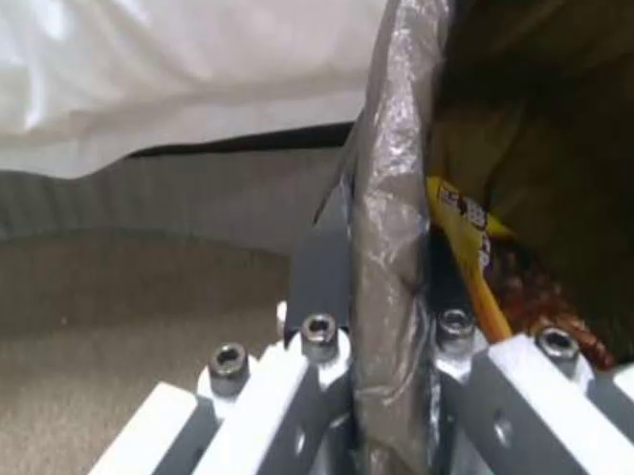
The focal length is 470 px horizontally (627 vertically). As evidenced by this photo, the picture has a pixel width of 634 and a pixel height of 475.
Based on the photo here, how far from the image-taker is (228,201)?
0.582 m

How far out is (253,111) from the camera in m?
0.419

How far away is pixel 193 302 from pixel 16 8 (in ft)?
1.263

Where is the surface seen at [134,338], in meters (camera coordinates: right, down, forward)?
(-0.237, 0.098, 0.609)

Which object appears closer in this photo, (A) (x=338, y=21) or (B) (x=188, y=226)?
(A) (x=338, y=21)

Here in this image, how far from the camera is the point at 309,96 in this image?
1.313 feet

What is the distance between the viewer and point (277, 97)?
0.404 m

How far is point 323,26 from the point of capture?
0.346 m

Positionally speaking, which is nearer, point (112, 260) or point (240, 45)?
point (240, 45)

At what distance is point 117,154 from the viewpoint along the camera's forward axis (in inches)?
16.84

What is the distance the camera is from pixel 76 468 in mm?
535

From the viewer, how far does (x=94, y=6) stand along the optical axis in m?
0.308

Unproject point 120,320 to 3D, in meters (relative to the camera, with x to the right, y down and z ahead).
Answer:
(-0.261, 0.082, 0.623)

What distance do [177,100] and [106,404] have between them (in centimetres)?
32.7

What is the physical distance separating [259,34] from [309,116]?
3.38 inches

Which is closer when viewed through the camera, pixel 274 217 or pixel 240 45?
pixel 240 45

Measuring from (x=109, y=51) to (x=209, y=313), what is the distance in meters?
0.347

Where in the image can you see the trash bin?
(393, 169)
